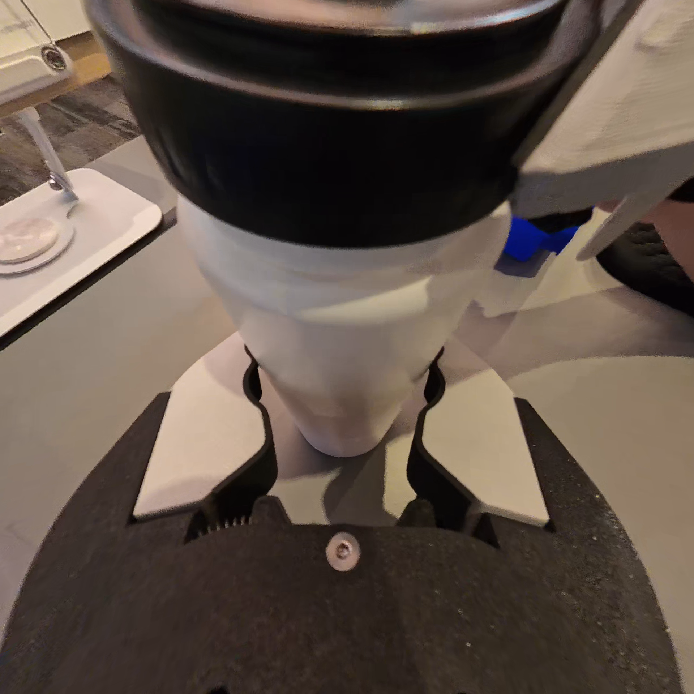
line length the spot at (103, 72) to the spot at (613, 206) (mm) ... 356
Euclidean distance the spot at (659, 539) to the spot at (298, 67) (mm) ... 300
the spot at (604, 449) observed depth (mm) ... 212
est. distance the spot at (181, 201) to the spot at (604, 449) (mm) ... 289
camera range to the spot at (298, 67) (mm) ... 29
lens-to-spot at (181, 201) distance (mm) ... 60
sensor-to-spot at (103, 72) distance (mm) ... 222
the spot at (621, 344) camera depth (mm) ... 252
